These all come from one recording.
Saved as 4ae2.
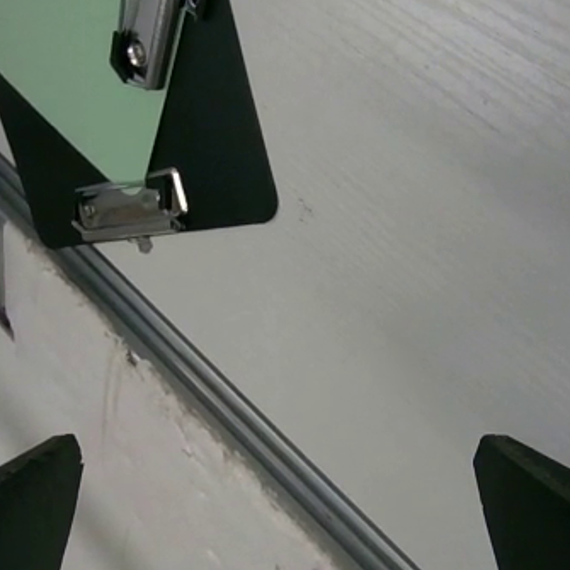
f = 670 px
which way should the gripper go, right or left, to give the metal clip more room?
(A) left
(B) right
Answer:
(B)
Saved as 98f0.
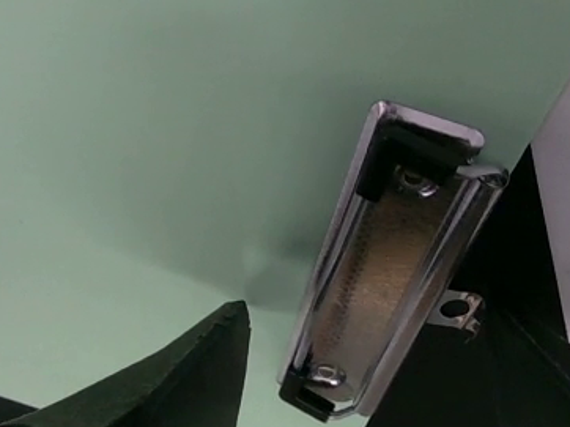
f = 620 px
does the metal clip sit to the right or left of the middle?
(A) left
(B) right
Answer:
(B)
